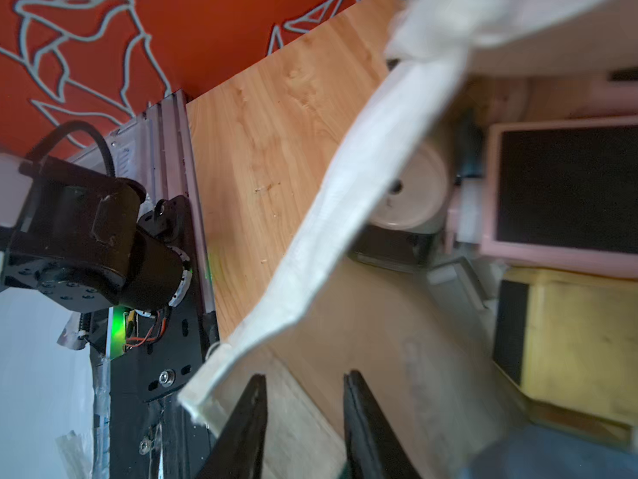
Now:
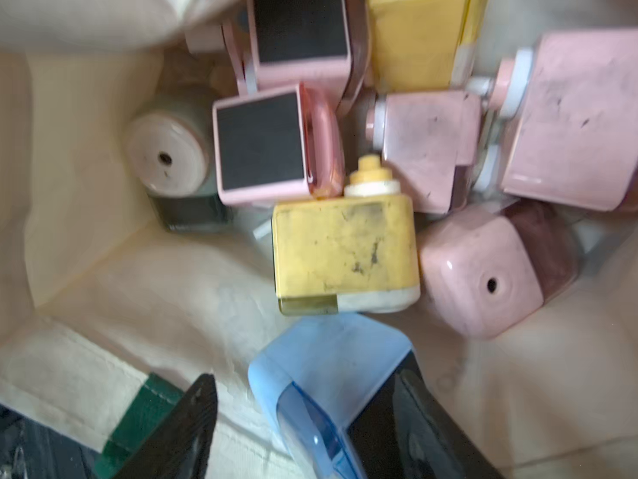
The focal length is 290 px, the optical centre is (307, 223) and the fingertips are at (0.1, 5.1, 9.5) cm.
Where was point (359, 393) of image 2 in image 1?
out of view
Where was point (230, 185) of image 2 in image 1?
[506, 237]
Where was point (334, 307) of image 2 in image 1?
[624, 443]
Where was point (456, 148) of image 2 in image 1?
out of view
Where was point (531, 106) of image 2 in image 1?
out of view
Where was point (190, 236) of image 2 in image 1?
[373, 270]
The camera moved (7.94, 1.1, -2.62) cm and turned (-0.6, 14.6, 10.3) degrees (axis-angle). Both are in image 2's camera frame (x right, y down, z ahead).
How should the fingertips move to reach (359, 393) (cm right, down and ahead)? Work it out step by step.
In image 1: out of view, so can't triangulate
Depth ≈ 12.6 cm
Right of the camera ≈ 2.3 cm
Down from the camera ≈ 6.9 cm
From the fingertips = (right, down, depth) − fingertips = (2.3, 6.9, 12.6) − (0.1, 5.1, 9.5) = (2.2, 1.8, 3.1) cm
If I closed now, would that point be between the fingertips? no
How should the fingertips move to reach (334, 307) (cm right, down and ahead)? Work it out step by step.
In image 1: (624, 443)
Lens distortion: small
Corrected for the turn = (624, 443) rotated by (0.6, -14.6, -10.3) degrees = (518, 352)
Disparity in x = 518 − 334 = 184 px
Pixels from centre = 518 − 307 = 211 px
Depth = (focal length × move right − pixels from centre × move ahead) ÷ disparity = (290 × 7.94 − 211 × (-2.62)) ÷ 184 = (2302.6 − (-552.82)) ÷ 184 = 2855.42 ÷ 184 = 15.5 cm
Right of the camera ≈ 1.5 cm
Down from the camera ≈ 4.2 cm
From the fingertips = (right, down, depth) − fingertips = (1.5, 4.2, 15.5) − (0.1, 5.1, 9.5) = (1.4, -0.9, 6.0) cm
If I closed now, would that point be between the fingertips? no
